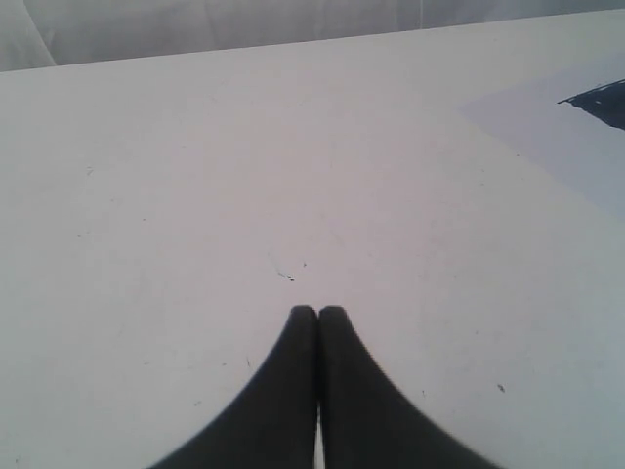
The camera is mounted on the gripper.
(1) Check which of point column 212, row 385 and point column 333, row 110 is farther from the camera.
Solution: Point column 333, row 110
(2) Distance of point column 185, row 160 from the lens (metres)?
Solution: 0.475 meters
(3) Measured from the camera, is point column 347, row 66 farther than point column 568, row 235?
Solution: Yes
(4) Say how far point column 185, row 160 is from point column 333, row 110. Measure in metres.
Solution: 0.168 meters
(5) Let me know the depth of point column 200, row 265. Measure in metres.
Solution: 0.351 meters
